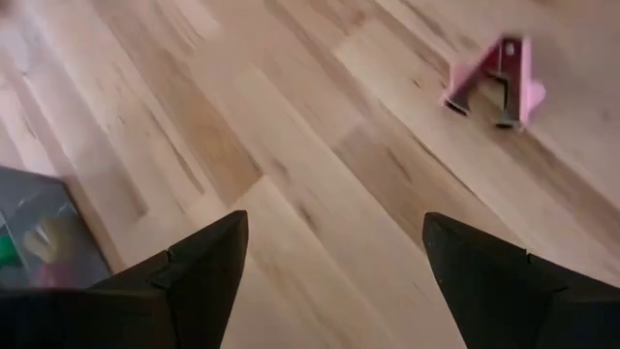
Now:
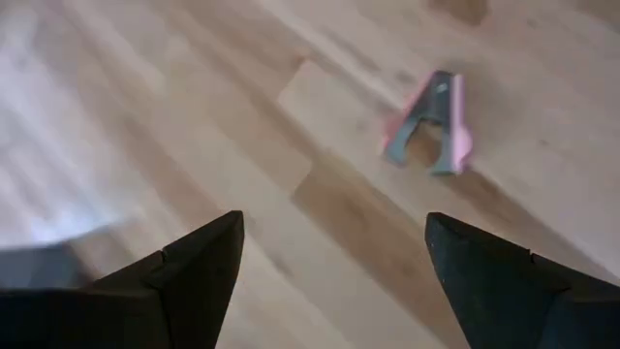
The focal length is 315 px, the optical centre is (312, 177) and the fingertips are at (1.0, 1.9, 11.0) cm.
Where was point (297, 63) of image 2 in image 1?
[361, 19]
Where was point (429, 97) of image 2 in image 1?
[498, 56]
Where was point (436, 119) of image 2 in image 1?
[502, 78]
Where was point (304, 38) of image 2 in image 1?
out of view
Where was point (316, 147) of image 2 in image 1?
[367, 98]
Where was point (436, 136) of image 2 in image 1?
[501, 92]
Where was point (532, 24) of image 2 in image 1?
out of view
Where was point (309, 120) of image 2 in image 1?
[364, 73]
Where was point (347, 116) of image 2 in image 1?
[404, 72]
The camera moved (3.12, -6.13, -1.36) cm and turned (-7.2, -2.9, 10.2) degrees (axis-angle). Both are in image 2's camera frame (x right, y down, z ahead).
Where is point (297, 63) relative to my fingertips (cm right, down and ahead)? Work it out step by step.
In image 1: (361, 19)
Lens distortion: small
Without the rotation = (361, 19) rotated by (7.2, 2.9, -10.2) degrees = (347, -44)
Shift in y = -44 − 63 = -107 px
Pixels from centre = -44 − 177 = -221 px
Depth = (focal length × move down − pixels from centre × move ahead) ÷ shift = (315 × (-6.13) − (-221) × (-1.36)) ÷ (-107) = (-1930.95 − 300.56) ÷ (-107) = -2231.51 ÷ (-107) = 20.9 cm
Right of the camera = (x − centre x) × depth ÷ focal length = (297 − 312) × 20.9 ÷ 315 = -1.0 cm
Down from the camera = (y − centre y) × depth ÷ focal length = (63 − 177) × 20.9 ÷ 315 = -7.6 cm
Offset = (right, down, depth) − fingertips = (-1.0, -7.6, 20.9) − (1.0, 1.9, 11.0) = (-2.0, -9.5, 9.9) cm
Would closing now pinch that exact spot? no
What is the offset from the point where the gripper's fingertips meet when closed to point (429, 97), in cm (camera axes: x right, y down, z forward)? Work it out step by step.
In image 1: (498, 56)
Lens distortion: small
Without the rotation = (498, 56) rotated by (7.2, 2.9, -10.2) degrees = (503, -33)
Shift in y = -33 − 97 = -130 px
Pixels from centre = -33 − 177 = -210 px
Depth = (focal length × move down − pixels from centre × move ahead) ÷ shift = (315 × (-6.13) − (-210) × (-1.36)) ÷ (-130) = (-1930.95 − 285.6) ÷ (-130) = -2216.55 ÷ (-130) = 17.1 cm
Right of the camera = (x − centre x) × depth ÷ focal length = (429 − 312) × 17.1 ÷ 315 = 6.4 cm
Down from the camera = (y − centre y) × depth ÷ focal length = (97 − 177) × 17.1 ÷ 315 = -4.3 cm
Offset = (right, down, depth) − fingertips = (6.4, -4.3, 17.1) − (1.0, 1.9, 11.0) = (5.4, -6.2, 6.1) cm
Would closing now pinch that exact spot? no
